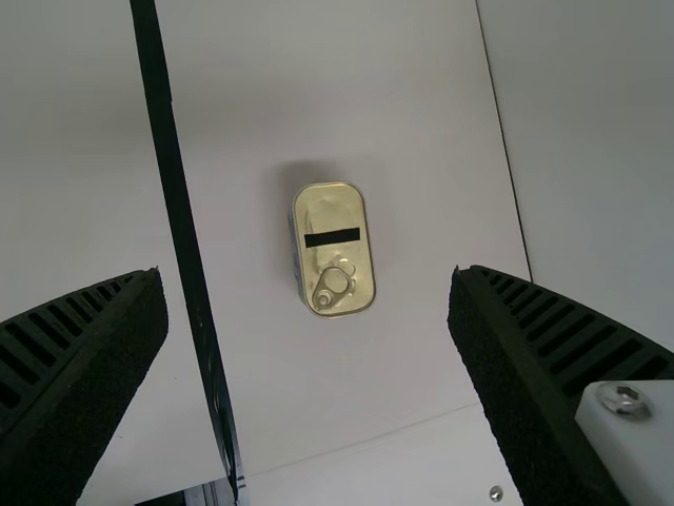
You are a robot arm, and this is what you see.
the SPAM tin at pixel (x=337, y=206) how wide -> 2.3 inches.
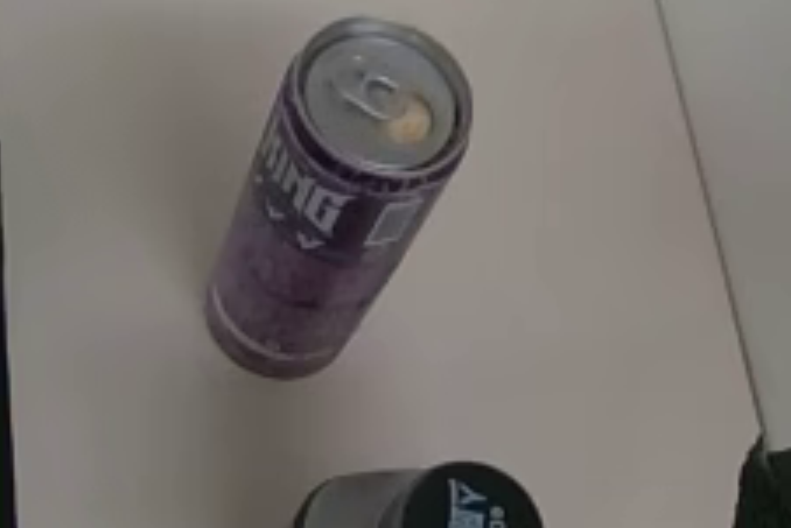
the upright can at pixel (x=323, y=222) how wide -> 2.2 inches.
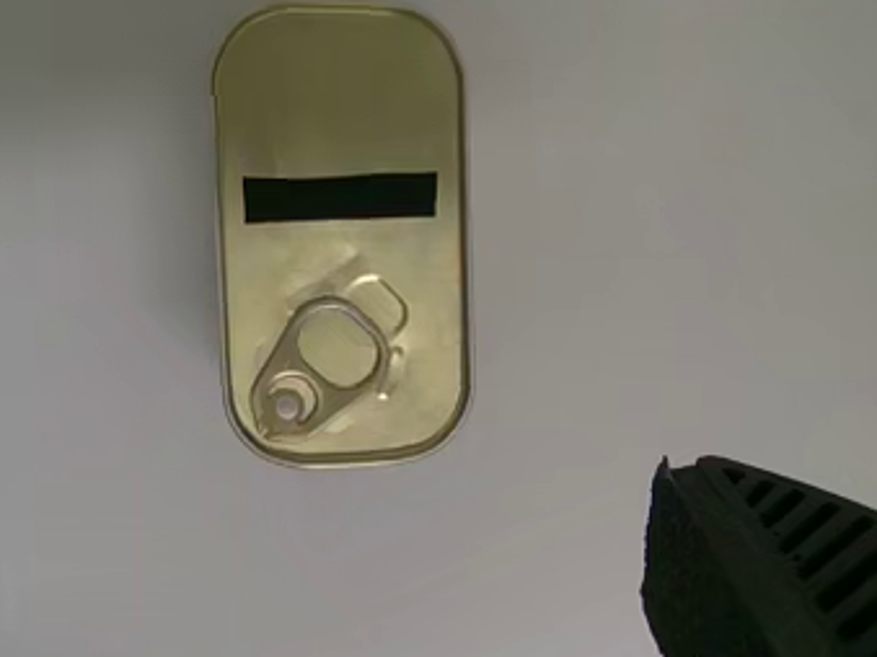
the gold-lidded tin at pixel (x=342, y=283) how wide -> 2.2 inches.
